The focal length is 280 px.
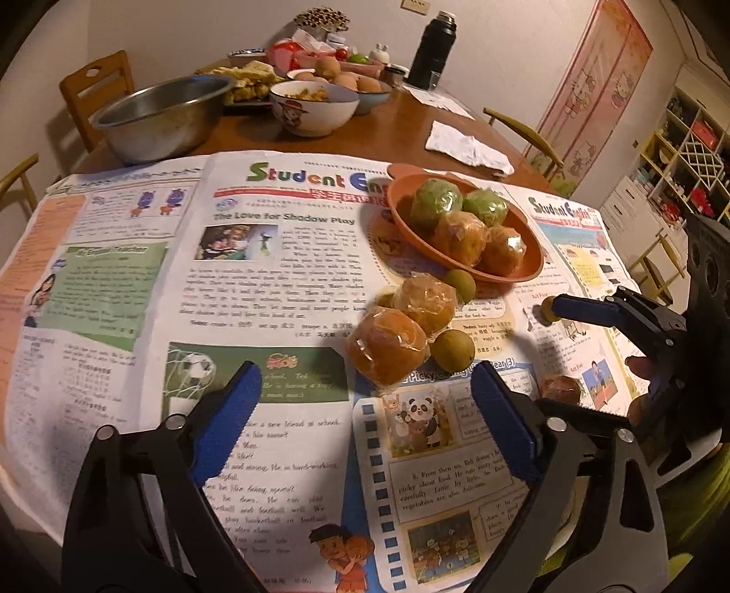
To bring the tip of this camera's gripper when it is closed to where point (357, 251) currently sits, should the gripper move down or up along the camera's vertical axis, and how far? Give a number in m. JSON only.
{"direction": "up", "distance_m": 0.064}

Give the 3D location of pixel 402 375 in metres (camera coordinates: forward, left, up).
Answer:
(0.134, -0.019, -0.041)

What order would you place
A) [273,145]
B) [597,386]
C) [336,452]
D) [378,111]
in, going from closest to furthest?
[336,452]
[597,386]
[273,145]
[378,111]

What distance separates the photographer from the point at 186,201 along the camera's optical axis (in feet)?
0.657

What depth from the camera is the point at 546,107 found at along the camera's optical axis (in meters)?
1.164

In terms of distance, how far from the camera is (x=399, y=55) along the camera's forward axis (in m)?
0.878

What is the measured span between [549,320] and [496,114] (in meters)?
1.295

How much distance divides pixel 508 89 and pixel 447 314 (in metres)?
1.591

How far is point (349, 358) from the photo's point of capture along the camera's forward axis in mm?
142

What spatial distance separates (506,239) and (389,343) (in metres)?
0.141

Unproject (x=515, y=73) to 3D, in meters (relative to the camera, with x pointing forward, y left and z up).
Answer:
(0.978, -0.794, 1.143)

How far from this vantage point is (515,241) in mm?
202

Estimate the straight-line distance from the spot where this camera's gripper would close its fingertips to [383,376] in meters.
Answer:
0.012

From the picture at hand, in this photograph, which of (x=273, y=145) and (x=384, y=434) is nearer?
(x=384, y=434)

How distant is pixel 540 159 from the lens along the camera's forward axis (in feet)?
5.065

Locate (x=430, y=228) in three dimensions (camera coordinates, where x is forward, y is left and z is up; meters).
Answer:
(0.221, -0.054, 0.051)

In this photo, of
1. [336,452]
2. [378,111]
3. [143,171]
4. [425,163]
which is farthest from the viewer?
[378,111]

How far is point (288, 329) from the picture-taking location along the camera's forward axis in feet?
0.521

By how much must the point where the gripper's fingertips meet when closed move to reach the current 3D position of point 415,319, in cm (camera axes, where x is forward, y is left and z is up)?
(2.4, -2.8, 2.0)

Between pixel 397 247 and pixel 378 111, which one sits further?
pixel 378 111

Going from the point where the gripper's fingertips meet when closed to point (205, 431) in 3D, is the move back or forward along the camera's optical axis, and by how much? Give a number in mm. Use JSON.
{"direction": "back", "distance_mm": 65}

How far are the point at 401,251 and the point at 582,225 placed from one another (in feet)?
1.285

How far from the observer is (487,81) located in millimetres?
1026

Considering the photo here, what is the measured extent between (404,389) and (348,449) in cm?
4.8

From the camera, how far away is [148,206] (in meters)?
0.190

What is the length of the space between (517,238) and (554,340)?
9.5 centimetres

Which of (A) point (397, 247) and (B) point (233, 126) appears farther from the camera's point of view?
(B) point (233, 126)
